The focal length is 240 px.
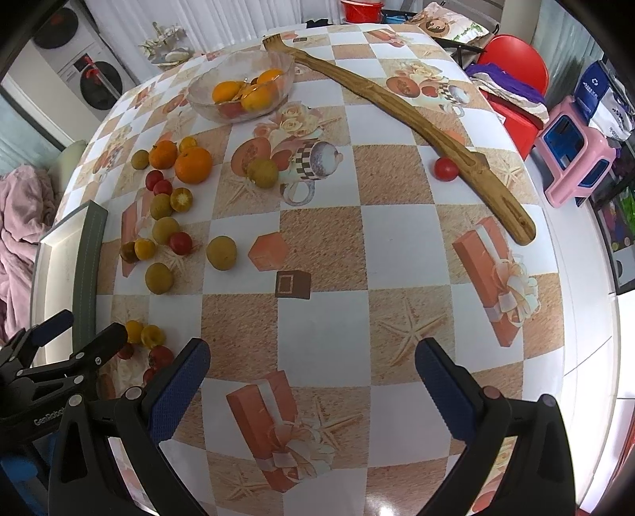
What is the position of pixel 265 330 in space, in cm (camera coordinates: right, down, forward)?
(-3.2, 4.2, 16.7)

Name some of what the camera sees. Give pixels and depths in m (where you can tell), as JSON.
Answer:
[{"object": "long wooden stick", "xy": [401, 115], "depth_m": 0.191}, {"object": "red chair", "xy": [516, 68]}, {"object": "checked tablecloth", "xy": [337, 337], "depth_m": 0.159}]

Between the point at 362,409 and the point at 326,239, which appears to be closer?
the point at 362,409

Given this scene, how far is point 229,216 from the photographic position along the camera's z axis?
19.7 cm

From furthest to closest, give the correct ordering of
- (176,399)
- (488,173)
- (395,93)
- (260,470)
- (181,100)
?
1. (181,100)
2. (395,93)
3. (488,173)
4. (260,470)
5. (176,399)

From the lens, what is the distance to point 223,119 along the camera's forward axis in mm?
214

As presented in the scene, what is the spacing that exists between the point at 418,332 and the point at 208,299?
15.8cm

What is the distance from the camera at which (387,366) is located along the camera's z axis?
0.488 ft

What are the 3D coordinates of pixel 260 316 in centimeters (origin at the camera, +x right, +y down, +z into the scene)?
(-3.6, 3.3, 17.0)

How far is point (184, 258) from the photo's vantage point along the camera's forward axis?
0.635 ft

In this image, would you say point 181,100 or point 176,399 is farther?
point 181,100

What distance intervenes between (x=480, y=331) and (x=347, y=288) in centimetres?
10.6

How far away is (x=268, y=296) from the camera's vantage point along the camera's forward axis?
0.174m

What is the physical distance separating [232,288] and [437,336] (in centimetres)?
15.3

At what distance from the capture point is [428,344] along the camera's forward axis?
9.6cm

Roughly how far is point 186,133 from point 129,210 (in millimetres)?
120

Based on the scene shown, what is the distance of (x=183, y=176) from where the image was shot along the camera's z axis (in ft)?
0.646

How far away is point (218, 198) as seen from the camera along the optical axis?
0.672ft
